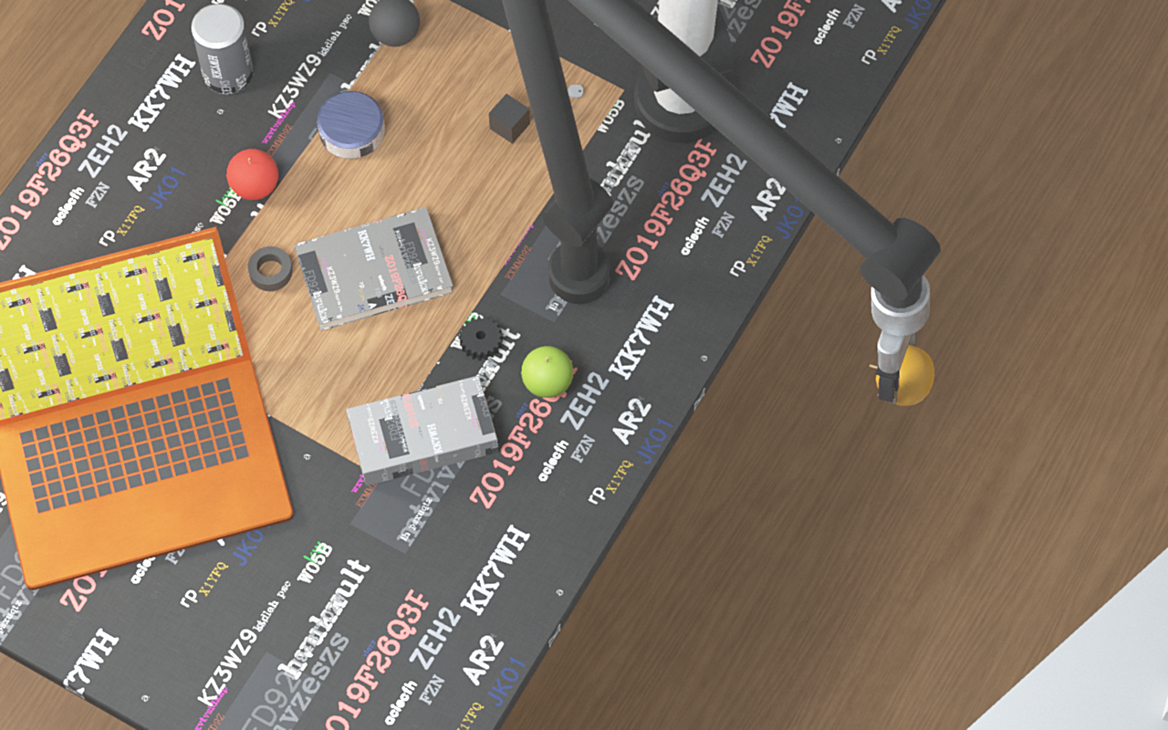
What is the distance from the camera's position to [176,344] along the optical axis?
359.4 cm

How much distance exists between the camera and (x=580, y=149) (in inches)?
134.69

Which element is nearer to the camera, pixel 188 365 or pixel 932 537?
pixel 188 365

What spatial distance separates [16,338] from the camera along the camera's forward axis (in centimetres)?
352.8

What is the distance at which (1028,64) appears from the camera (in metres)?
4.731

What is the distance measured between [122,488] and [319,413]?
0.843ft

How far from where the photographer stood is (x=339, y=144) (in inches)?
147.38

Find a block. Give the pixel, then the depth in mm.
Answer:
[509,119], 3750 mm

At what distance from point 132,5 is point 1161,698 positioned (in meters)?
2.499

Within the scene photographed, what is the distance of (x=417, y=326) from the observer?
366.9cm

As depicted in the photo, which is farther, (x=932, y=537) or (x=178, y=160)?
(x=932, y=537)

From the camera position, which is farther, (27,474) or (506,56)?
(506,56)

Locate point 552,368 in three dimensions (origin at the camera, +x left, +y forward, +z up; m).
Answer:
(0.038, 3.580, -0.004)

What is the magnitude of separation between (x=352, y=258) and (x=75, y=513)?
18.58 inches

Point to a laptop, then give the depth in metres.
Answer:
(130, 411), 3.607 metres

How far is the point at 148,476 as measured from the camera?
11.710ft

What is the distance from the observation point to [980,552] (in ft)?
14.330

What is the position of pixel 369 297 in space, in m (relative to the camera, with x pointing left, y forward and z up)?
(0.268, 3.666, 0.085)

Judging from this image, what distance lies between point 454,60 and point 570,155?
0.481 meters
